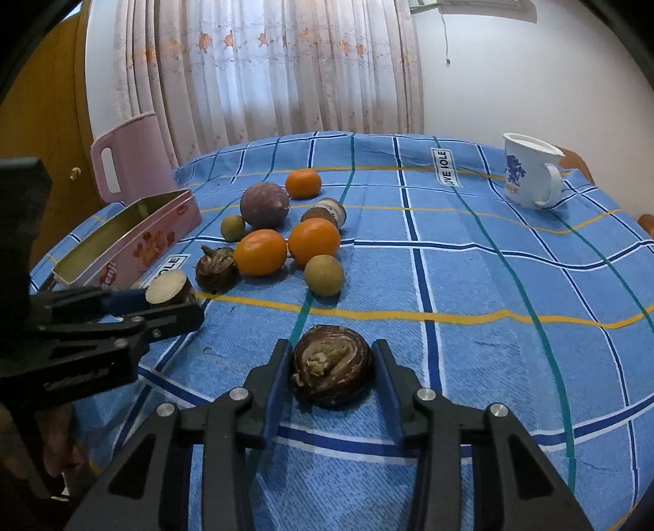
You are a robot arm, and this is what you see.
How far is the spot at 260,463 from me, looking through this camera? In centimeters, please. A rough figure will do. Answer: 9
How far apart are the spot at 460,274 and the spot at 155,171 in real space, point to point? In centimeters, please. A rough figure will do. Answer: 58
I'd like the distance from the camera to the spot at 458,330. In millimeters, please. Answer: 127
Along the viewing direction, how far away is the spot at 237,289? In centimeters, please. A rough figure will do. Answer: 18
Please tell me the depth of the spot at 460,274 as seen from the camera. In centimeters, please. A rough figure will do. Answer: 16
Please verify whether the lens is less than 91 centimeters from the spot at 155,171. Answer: yes
